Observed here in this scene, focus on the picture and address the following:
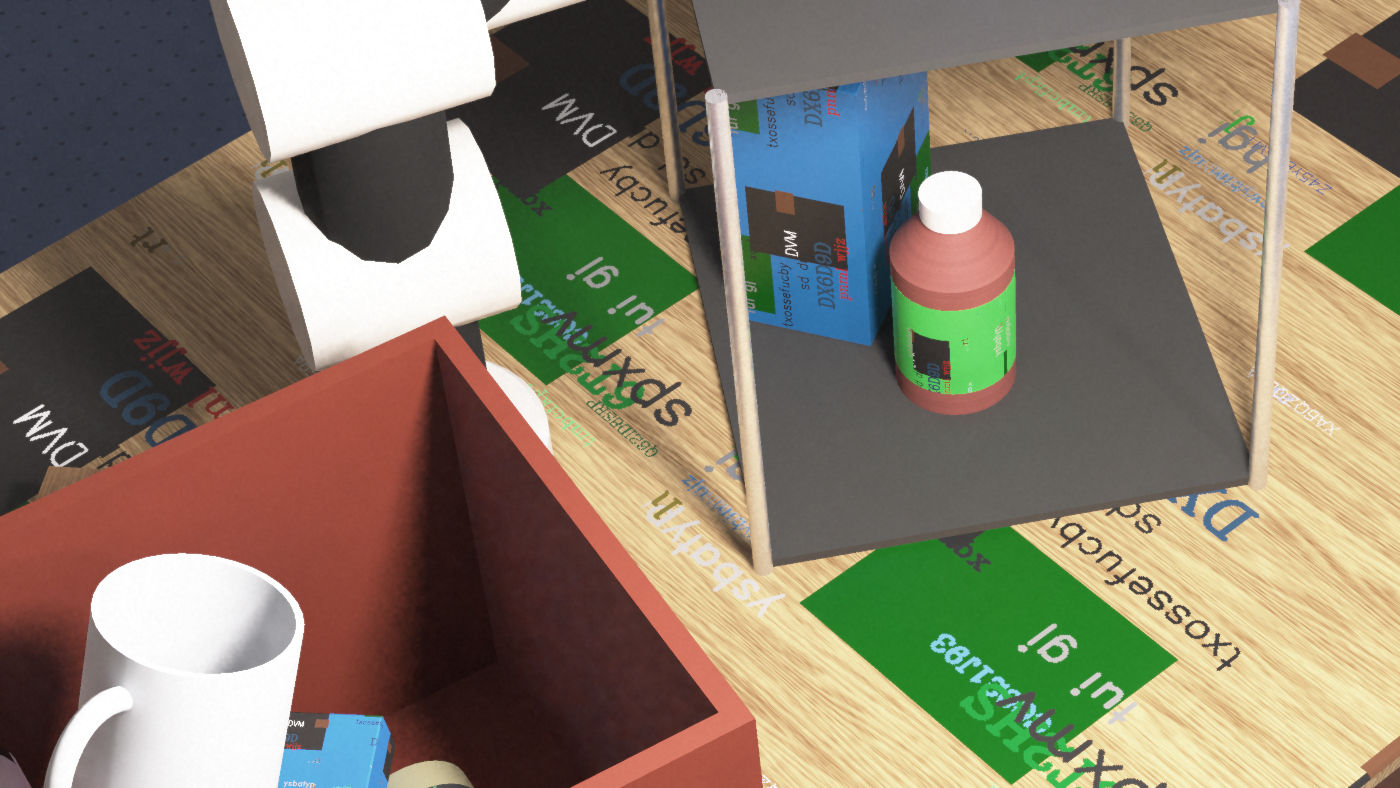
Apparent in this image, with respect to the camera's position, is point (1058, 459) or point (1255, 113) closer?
point (1058, 459)

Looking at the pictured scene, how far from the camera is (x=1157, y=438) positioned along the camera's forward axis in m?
1.598

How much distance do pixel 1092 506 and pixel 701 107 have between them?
1.198 feet

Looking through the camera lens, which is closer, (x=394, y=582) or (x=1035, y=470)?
(x=394, y=582)

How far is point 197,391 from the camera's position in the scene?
5.514ft

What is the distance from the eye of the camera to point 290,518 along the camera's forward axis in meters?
1.403

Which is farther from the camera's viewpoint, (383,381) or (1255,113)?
(1255,113)

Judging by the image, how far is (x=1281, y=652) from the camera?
1.507 metres

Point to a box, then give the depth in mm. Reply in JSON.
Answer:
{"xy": [828, 200], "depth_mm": 1592}

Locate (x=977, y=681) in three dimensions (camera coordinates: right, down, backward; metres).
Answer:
(0.128, 0.133, -1.510)

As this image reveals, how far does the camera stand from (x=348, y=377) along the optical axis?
136.9 centimetres

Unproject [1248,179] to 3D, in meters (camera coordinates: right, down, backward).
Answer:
(0.291, -0.114, -1.728)

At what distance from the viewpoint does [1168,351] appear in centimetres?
163.8

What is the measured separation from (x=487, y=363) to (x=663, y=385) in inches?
3.65

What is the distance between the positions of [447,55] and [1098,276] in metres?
0.455

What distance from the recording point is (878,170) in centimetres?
160.0

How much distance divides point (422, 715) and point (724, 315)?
0.944 feet

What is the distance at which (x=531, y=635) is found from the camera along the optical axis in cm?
145.2
